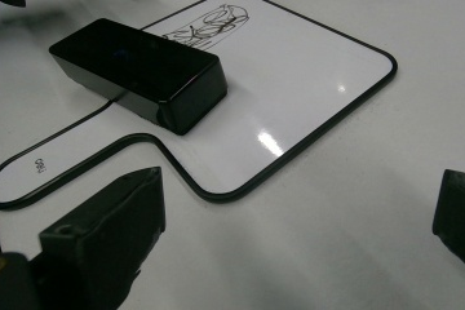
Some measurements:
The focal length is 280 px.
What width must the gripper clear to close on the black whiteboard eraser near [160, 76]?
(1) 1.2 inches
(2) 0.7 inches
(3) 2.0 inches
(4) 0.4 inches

(3)

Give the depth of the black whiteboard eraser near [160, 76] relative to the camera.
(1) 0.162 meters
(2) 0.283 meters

(1)

